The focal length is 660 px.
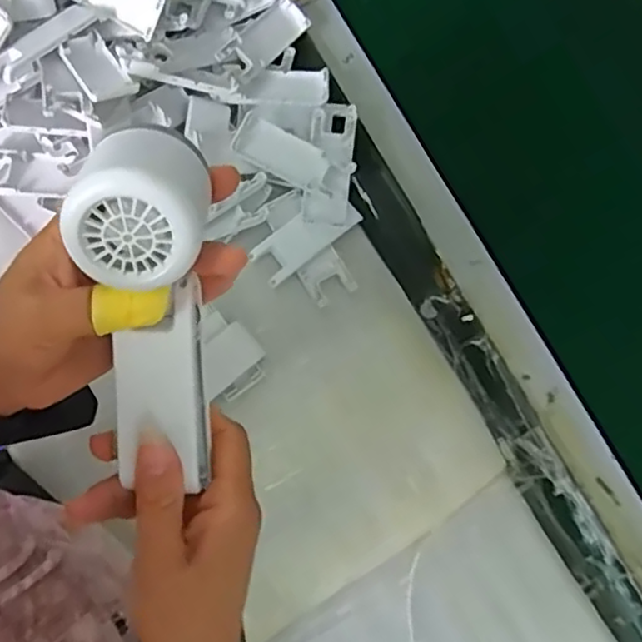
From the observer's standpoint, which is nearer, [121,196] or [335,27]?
[121,196]

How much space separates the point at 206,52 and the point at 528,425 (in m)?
0.43

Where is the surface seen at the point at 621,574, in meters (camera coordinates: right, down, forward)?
(0.237, 0.202, 0.596)

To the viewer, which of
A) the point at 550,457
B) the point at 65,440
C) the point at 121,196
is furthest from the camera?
the point at 550,457

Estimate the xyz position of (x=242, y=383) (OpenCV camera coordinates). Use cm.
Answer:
(-6.7, 5.1, 55.0)

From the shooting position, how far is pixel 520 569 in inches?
22.56

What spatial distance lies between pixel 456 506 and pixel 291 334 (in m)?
0.19

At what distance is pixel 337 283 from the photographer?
22.81 inches

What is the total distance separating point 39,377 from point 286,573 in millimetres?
316

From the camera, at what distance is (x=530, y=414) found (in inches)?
23.96

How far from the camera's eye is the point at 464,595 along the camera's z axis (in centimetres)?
56.5

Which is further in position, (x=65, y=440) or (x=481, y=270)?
(x=481, y=270)

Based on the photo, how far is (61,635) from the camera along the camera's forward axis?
0.30 metres

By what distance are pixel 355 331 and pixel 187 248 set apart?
1.070ft

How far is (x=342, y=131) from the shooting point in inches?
22.97

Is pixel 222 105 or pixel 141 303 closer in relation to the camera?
pixel 141 303

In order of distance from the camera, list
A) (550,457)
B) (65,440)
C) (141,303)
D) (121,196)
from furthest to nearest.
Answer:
(550,457)
(65,440)
(141,303)
(121,196)

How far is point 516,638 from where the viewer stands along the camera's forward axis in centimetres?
56.8

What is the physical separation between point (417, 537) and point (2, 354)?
1.281ft

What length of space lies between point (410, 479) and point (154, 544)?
1.024ft

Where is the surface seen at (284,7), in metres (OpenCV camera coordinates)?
(-0.035, -0.299, 0.607)

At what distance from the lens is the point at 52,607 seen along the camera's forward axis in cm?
30.4

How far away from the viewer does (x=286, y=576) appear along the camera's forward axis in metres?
0.54
